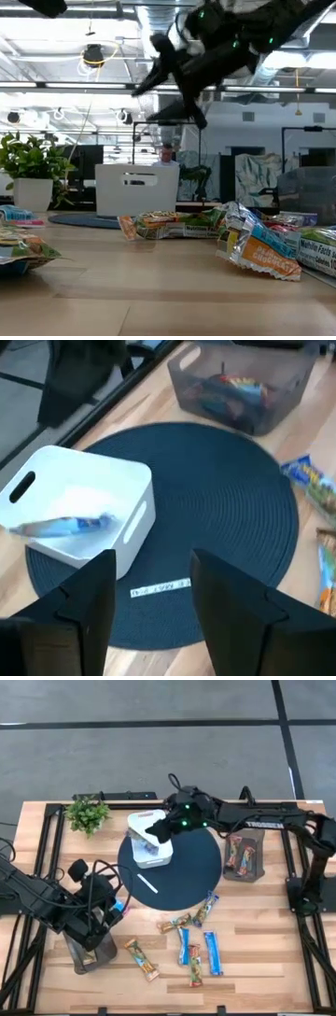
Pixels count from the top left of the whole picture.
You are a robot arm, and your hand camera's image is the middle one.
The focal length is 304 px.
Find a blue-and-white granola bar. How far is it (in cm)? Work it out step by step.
Location: (64, 527)
Edges: (14, 533), (112, 521)
Span in pixels = √((112 - 14)² + (533 - 521)²) = 99 px
True span ≈ 13.0 cm
Depth = focal length · true span / span in pixels = 304 · 13.0 / 99 = 39.9 cm
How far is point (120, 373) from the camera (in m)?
0.697
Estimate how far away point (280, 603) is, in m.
0.066
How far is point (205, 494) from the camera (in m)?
0.429
